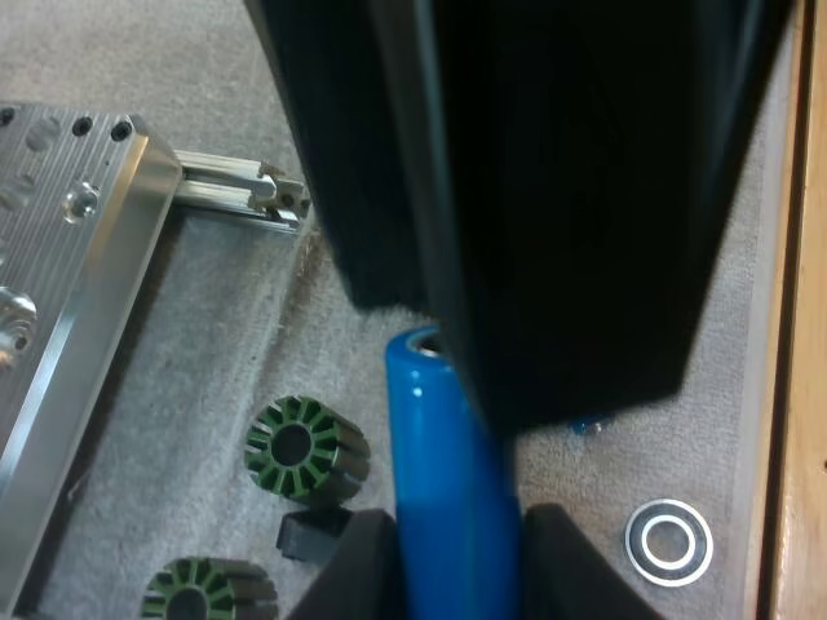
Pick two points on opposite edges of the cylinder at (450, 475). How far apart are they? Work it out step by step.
Real size ≈ 1.3 cm
Endpoints: (395, 480), (507, 470)
Size in pixels = √((507 - 395)² + (480 - 470)²) = 112 px
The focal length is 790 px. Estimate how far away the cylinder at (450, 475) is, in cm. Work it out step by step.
Depth = focal length × real size / size in pixels = 790 × 1.3 / 112 = 9.2 cm
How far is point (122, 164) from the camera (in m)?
0.34
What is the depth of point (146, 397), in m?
0.37
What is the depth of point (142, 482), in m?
0.35
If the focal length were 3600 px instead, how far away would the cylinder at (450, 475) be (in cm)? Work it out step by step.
Depth = focal length × real size / size in pixels = 3600 × 1.3 / 112 = 41.8 cm
